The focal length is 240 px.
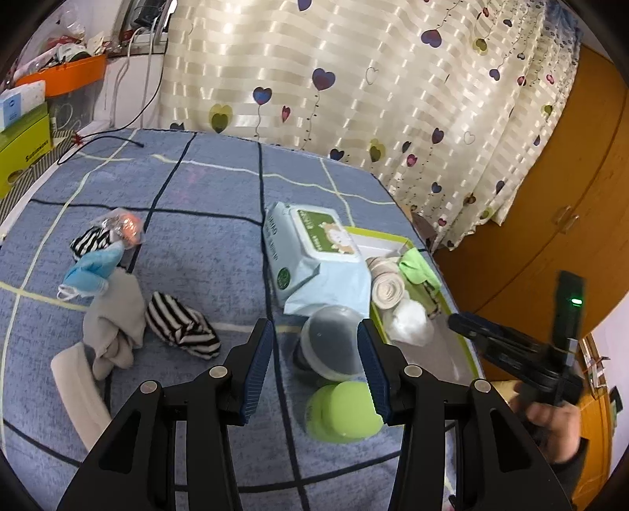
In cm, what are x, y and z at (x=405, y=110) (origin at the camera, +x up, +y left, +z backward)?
(44.8, -27.3, -56.6)

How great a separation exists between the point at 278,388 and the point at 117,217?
25.6cm

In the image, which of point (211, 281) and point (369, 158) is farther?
point (369, 158)

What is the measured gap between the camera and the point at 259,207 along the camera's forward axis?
0.364 m

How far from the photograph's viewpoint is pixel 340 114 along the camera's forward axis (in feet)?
1.882

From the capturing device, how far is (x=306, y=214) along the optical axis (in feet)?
0.938

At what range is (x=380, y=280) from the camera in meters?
0.267

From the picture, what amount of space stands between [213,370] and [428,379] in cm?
7.7

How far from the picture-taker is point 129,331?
15.2 cm

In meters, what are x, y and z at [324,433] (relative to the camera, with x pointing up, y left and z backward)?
(-0.132, -0.010, -0.154)

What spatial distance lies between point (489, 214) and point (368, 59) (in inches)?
31.31

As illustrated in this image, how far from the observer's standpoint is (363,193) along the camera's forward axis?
21.55 inches

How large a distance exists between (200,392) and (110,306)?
0.487ft

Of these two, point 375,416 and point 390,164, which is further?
point 390,164

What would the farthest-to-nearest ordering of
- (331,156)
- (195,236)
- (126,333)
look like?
(331,156), (195,236), (126,333)

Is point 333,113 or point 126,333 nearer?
point 126,333

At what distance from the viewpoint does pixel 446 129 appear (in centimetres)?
68.1

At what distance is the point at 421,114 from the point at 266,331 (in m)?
0.741

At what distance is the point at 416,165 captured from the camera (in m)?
0.783

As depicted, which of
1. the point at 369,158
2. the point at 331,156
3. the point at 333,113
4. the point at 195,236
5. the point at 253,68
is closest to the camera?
the point at 195,236

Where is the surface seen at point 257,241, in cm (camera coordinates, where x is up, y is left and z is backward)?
(3.0, 7.3, -31.3)

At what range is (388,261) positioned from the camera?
301 millimetres

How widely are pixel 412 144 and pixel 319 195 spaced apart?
467 mm
